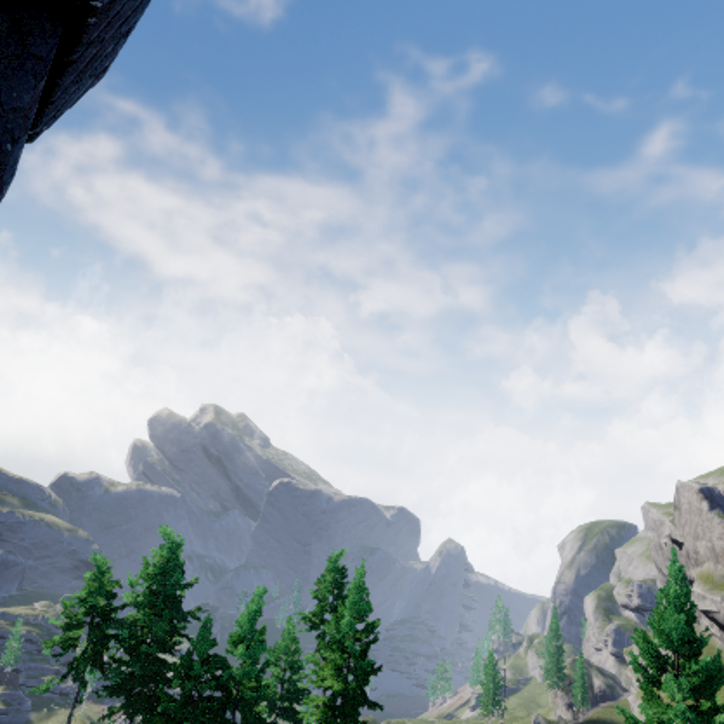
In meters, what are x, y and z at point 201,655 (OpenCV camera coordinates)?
(-8.37, 15.34, 28.96)

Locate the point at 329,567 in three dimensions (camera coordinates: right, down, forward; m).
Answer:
(-2.25, 14.38, 38.78)

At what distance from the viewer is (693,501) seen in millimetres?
73308

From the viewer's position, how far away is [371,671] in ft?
112

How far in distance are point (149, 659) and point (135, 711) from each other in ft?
8.27

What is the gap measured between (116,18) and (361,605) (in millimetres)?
35241

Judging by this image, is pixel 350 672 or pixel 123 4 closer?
pixel 123 4

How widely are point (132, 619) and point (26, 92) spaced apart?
35.6 metres

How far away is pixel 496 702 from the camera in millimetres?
76617

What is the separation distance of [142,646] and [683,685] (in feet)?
87.2

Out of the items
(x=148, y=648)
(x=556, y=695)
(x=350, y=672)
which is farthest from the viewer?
(x=556, y=695)

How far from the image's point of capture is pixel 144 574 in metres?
32.2

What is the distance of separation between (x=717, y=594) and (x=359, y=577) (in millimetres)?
55025

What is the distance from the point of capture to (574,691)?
7430cm

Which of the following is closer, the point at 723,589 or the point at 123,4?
the point at 123,4

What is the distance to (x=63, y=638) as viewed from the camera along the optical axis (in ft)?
106

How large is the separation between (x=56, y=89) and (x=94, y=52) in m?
0.25

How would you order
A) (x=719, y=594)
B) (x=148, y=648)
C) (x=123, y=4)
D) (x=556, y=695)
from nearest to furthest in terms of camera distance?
(x=123, y=4) < (x=148, y=648) < (x=719, y=594) < (x=556, y=695)

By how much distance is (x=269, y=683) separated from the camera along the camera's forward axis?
29.2 meters

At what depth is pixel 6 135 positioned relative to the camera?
196 cm

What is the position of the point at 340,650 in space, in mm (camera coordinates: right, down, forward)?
(-1361, 17994, 34573)

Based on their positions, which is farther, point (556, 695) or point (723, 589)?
point (556, 695)

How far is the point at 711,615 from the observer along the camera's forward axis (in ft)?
222
